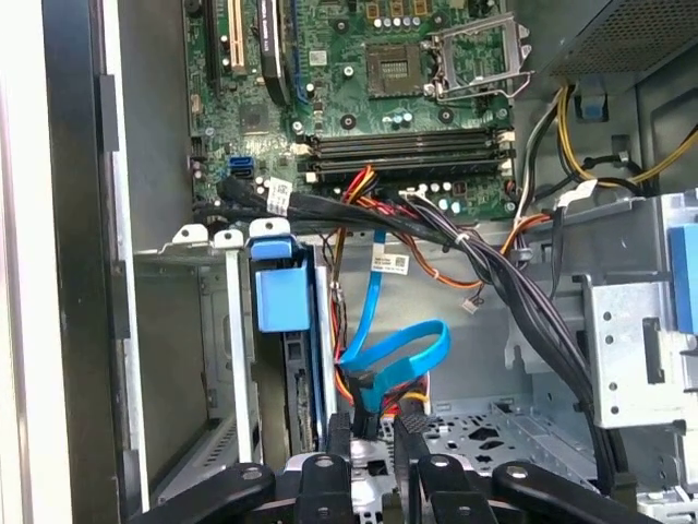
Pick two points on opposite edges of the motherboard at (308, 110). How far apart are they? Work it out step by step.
True size ≈ 24.3 cm
Opposite edges: (190, 110), (509, 110)
Size in pixels = 509 − 190 = 319 px
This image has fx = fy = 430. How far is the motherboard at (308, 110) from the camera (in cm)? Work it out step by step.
Distance from the camera = focal length × true size / size in pixels = 430 × 24.3 / 319 = 32.8 cm
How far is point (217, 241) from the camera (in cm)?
18.4
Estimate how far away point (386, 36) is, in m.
0.332
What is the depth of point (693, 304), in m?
0.175
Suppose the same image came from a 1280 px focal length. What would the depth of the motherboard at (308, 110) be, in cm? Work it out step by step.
Distance from the camera = focal length × true size / size in pixels = 1280 × 24.3 / 319 = 97.5 cm
